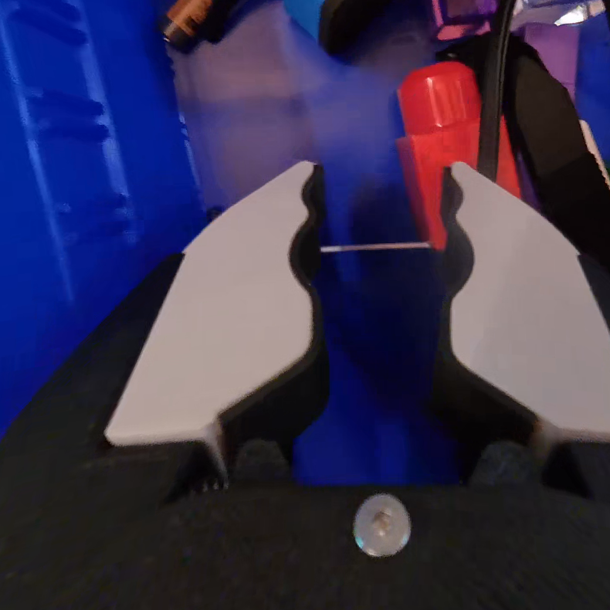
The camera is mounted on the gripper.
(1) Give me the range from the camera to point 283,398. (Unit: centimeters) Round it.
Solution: 8 cm
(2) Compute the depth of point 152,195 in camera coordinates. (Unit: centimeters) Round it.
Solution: 14 cm
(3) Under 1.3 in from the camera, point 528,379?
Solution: nope
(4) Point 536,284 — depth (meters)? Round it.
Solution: 0.08 m
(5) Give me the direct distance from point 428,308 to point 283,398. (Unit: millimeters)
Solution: 115 mm
